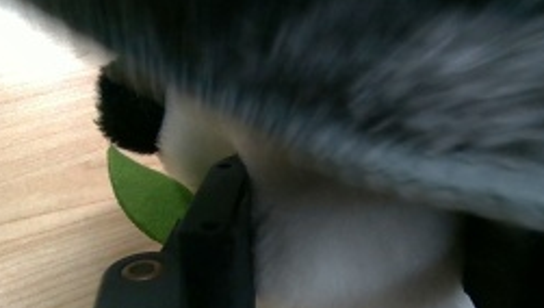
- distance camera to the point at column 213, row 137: 0.106 m
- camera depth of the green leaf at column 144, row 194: 0.125 m
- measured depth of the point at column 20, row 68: 0.200 m
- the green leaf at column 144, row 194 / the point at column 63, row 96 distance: 0.093 m
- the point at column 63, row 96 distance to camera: 0.196 m
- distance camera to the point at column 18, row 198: 0.164 m
